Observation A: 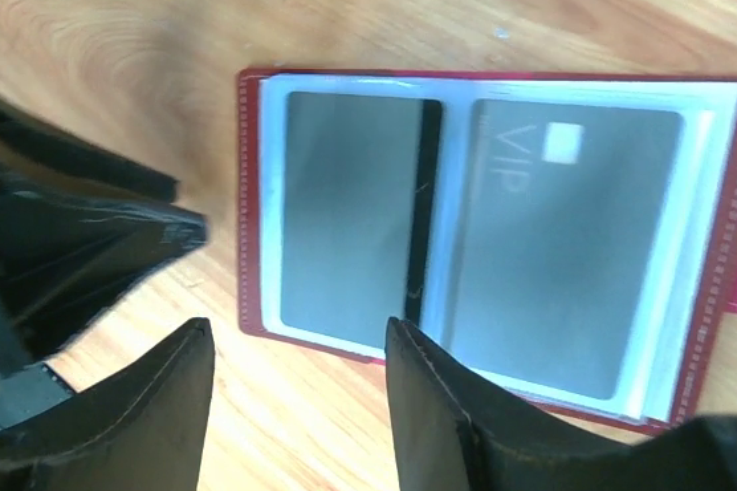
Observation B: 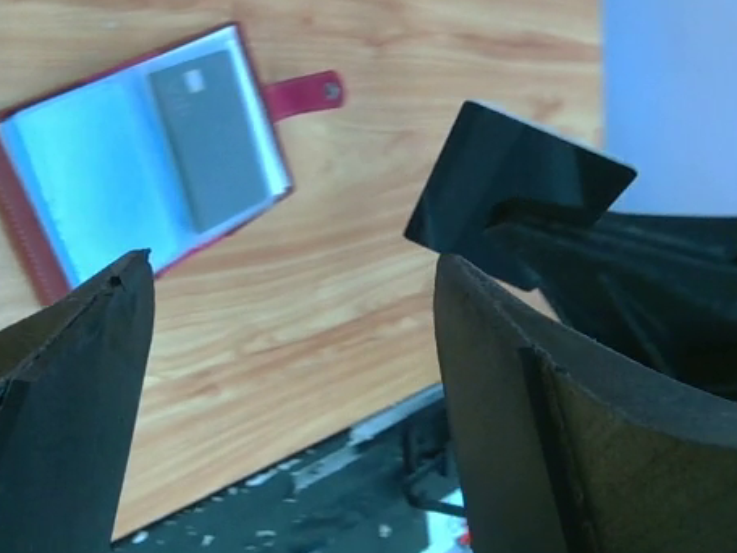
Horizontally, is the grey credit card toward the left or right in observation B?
Left.

